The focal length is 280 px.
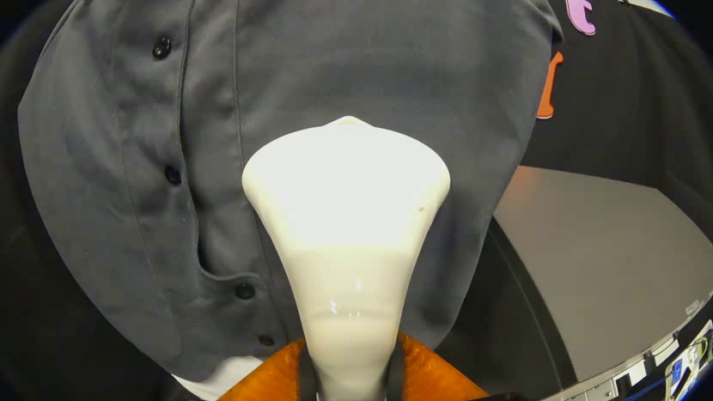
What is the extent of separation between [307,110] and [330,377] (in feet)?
0.506

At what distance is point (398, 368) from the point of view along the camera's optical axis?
0.093 meters

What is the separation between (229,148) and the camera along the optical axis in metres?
0.160

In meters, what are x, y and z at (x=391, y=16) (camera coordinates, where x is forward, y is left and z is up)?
(0.130, -0.021, 0.125)

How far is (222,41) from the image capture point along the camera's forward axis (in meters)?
0.129

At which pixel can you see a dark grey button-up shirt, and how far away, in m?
[326, 50], 0.139 m

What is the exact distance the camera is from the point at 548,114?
0.806 m

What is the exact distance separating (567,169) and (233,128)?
1215mm

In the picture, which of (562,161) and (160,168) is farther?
(562,161)

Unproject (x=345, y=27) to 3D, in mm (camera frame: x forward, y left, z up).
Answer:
(133, 5, 115)

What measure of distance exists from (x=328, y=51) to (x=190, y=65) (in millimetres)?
86

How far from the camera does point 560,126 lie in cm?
82.5

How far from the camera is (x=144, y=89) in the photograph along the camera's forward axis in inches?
5.39

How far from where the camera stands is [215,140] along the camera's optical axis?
0.158 meters

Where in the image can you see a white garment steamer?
[346, 247]

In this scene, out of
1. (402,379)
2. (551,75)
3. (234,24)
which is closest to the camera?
(402,379)

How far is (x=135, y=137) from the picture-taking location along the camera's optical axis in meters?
0.153

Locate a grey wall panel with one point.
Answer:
(610, 264)

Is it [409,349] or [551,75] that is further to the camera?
[551,75]

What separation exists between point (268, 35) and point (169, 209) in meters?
0.155
